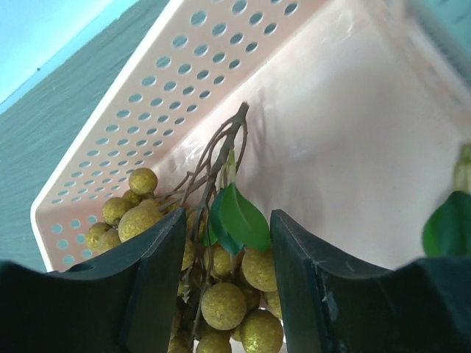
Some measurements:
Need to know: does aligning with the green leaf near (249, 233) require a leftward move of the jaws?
no
